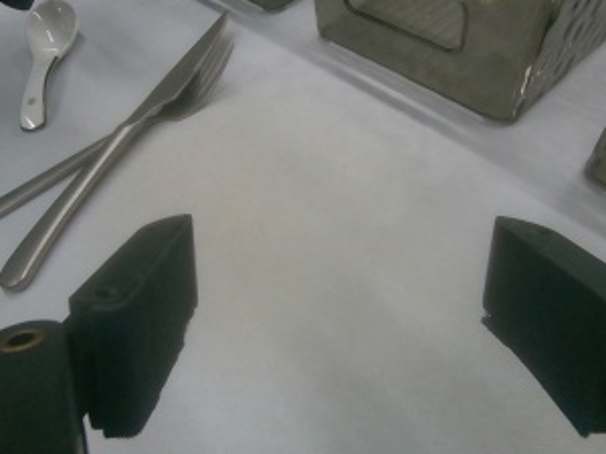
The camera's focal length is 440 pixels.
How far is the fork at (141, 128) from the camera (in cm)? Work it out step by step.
Actual span ≈ 20.0 cm
Edges: (1, 286), (223, 37)
Span in pixels = √((223 - 1)² + (286 - 37)²) = 334 px
Distance from the camera = focal length · actual span / span in pixels = 440 · 20.0 / 334 = 26.3 cm
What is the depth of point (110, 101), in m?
0.295
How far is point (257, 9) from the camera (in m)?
0.341
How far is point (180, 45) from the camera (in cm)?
32.5
